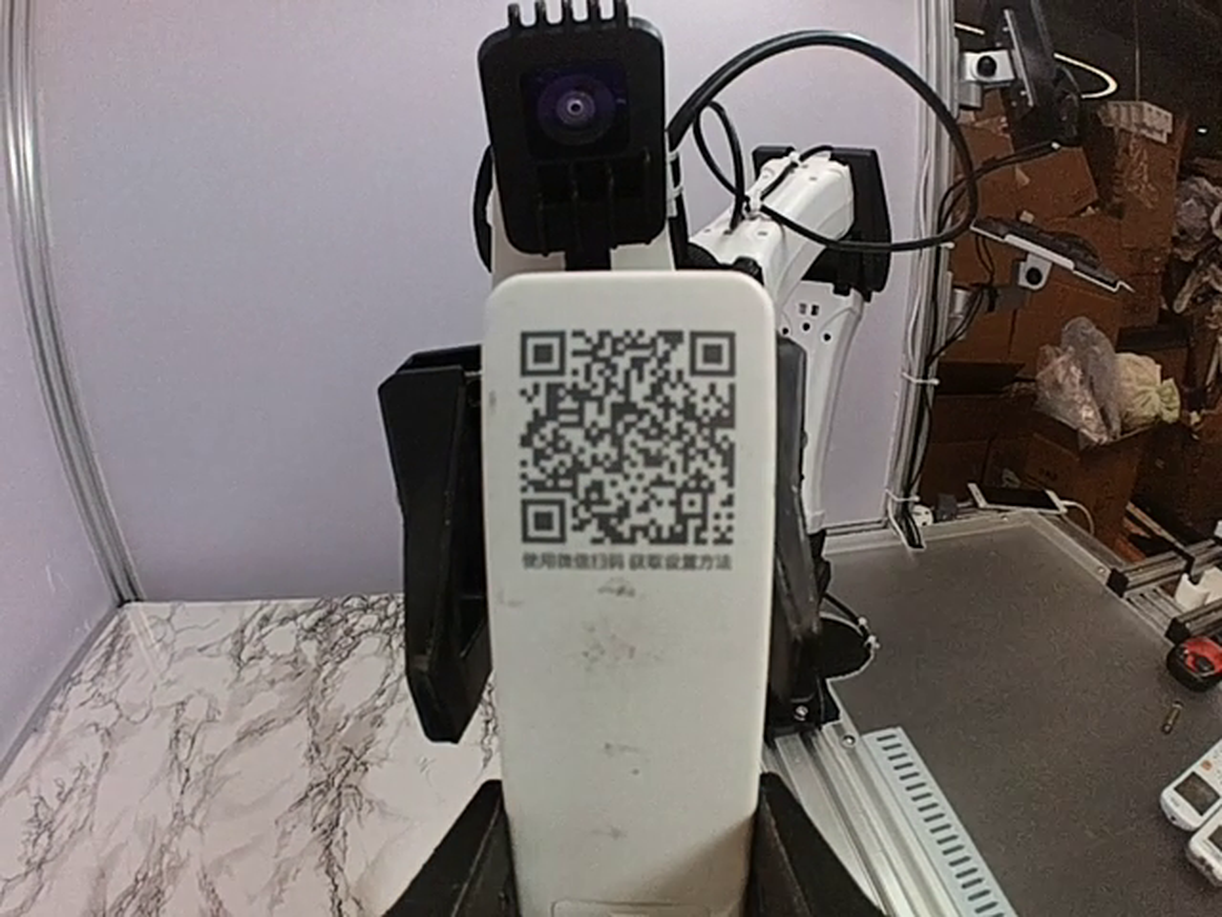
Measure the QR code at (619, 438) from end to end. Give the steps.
Physical size ≈ 2.5 cm
Endpoints: (520, 438), (736, 438)
Size in pixels = 736 - 520 = 216 px
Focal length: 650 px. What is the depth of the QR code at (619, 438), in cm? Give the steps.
Depth = focal length · physical size / size in pixels = 650 · 2.5 / 216 = 7.5 cm
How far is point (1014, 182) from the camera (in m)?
1.829
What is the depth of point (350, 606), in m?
0.656
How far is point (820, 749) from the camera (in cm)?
46.5
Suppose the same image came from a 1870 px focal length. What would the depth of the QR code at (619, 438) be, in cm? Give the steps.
Depth = focal length · physical size / size in pixels = 1870 · 2.5 / 216 = 21.6 cm
